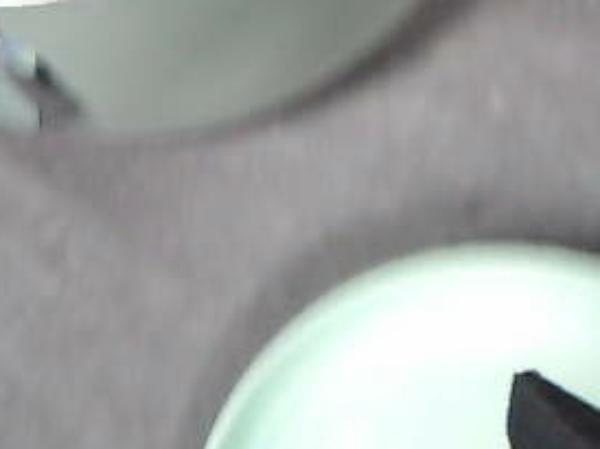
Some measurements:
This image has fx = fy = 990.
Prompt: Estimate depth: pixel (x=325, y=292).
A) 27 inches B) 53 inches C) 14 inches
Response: C

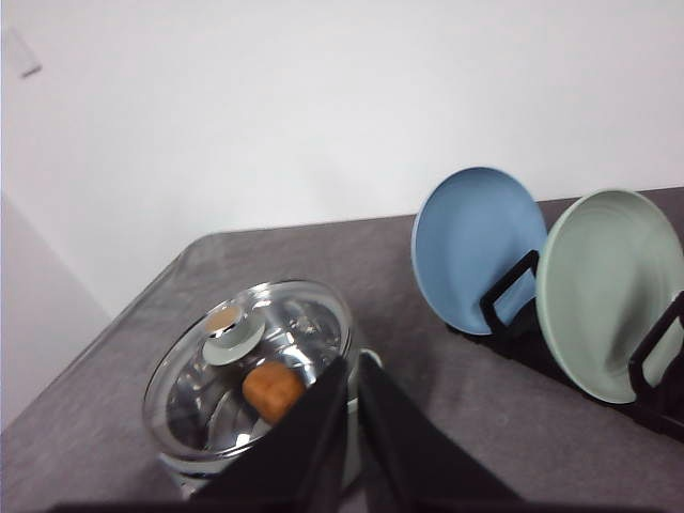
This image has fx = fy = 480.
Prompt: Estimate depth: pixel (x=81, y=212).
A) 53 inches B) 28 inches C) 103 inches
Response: A

